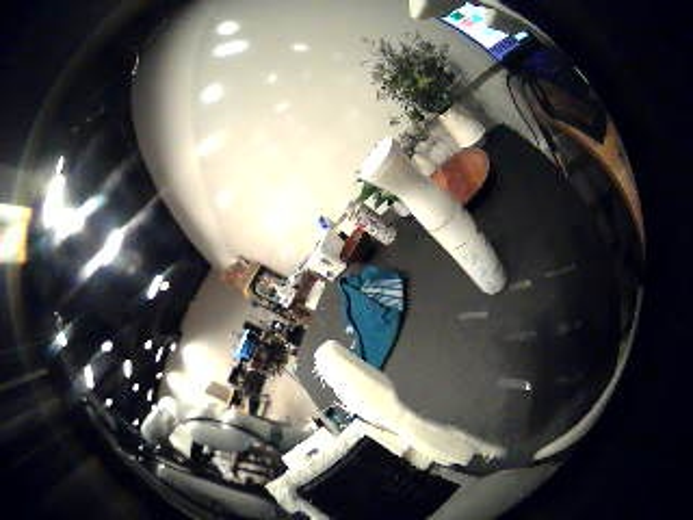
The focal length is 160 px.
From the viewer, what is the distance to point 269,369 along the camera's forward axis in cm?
362.3

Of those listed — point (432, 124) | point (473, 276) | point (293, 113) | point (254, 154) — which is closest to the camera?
point (473, 276)

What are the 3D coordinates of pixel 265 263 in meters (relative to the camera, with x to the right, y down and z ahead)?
(-1.167, 0.092, 2.263)

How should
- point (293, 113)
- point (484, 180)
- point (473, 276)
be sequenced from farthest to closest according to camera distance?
point (293, 113)
point (484, 180)
point (473, 276)

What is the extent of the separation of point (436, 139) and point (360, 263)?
603mm

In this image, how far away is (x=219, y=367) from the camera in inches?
138.93

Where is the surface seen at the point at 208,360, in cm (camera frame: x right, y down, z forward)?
(-410.9, 313.8, 345.7)

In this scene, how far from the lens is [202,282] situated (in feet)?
14.280

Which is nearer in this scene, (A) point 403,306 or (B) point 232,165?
(A) point 403,306

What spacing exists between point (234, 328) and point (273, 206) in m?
4.913

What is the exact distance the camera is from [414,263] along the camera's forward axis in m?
0.418

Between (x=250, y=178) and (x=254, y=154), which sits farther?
(x=250, y=178)

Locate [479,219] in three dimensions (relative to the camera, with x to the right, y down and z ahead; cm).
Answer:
(28.5, -7.9, 28.1)

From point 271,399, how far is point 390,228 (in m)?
4.428

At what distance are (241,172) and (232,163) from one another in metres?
0.104

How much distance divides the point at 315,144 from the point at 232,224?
5.060ft

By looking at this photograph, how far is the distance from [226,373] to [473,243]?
612.7cm

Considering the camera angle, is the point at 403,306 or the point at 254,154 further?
the point at 254,154

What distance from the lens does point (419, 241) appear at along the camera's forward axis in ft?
1.474

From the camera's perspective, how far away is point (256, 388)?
11.429ft

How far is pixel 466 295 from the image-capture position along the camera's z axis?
240 mm

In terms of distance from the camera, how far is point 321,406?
0.383 meters

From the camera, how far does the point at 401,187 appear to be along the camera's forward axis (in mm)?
148
